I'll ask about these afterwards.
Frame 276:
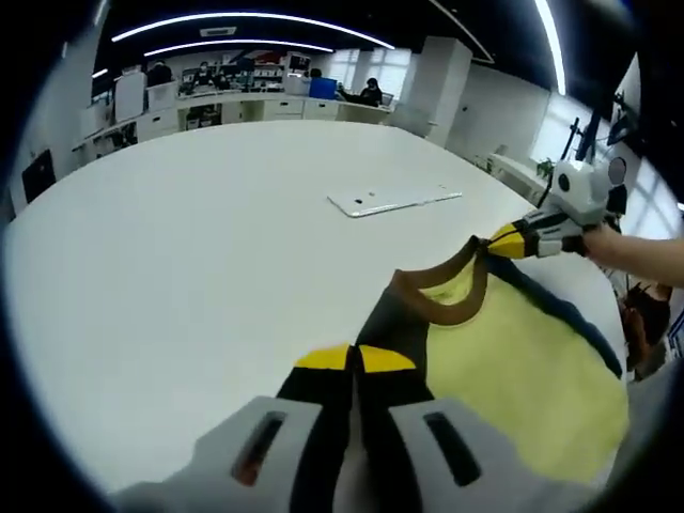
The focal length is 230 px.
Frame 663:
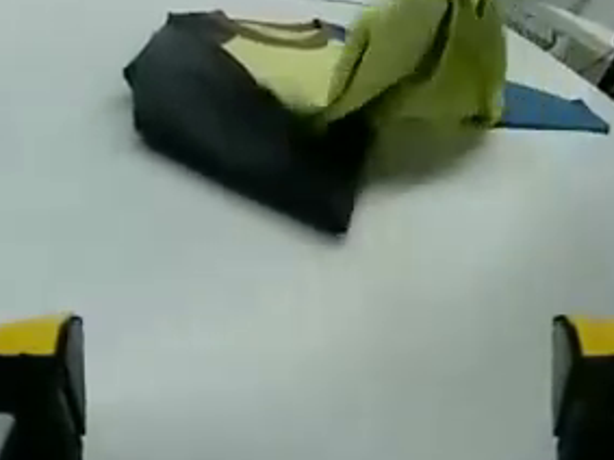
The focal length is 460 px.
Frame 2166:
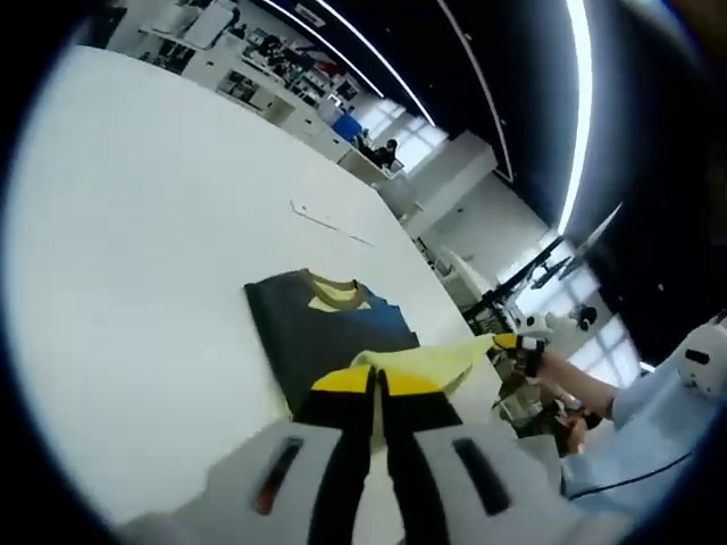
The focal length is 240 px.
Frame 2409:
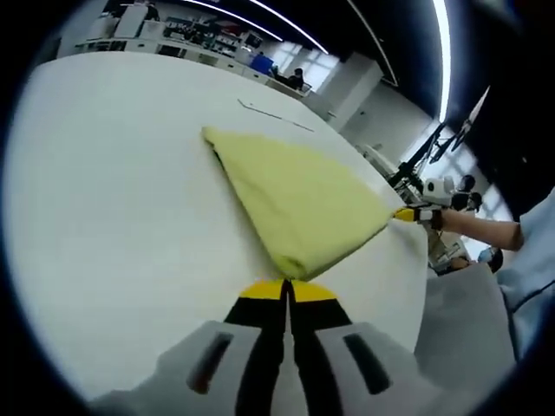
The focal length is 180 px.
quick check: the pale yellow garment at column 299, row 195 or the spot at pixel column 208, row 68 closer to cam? the pale yellow garment at column 299, row 195
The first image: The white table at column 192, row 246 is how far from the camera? about 17.9cm
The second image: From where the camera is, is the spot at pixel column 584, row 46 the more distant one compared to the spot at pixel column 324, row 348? yep
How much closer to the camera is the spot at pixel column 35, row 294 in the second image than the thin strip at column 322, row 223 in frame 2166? 35.5cm
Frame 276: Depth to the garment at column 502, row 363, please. about 14.2cm
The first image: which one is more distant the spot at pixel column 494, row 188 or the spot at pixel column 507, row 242 the spot at pixel column 494, row 188
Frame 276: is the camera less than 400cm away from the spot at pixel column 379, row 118 yep
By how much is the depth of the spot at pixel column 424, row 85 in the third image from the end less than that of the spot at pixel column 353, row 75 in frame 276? 438.1cm
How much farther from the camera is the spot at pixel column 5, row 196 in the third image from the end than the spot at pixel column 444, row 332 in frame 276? 3.7cm
